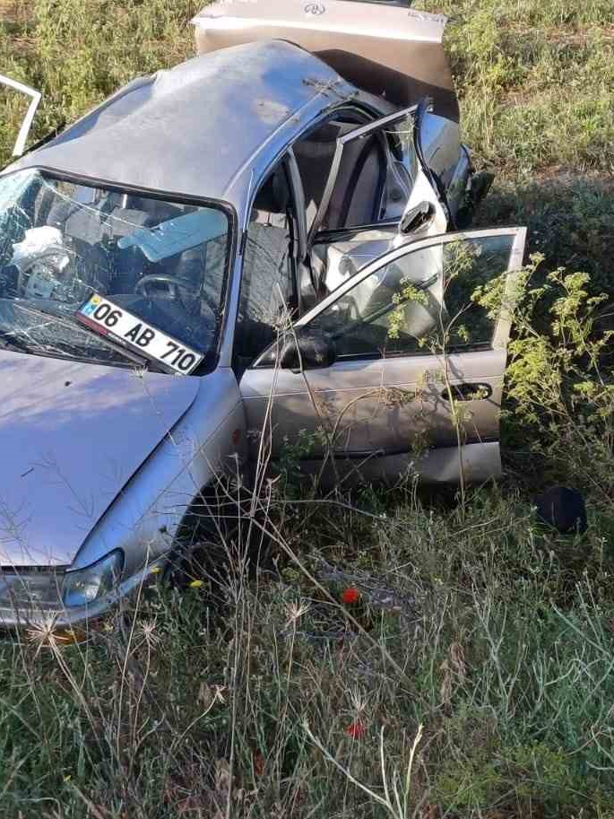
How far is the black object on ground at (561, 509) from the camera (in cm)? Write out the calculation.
Opposite edges: (536, 510), (586, 510)
Physical size ≈ 18.8 cm
Size in pixels = 586 - 536 = 50 px
Focal length ≈ 1270 px
Distance from the camera = focal length * physical size / size in pixels = 1270 * 18.8 / 50 = 477.5 cm
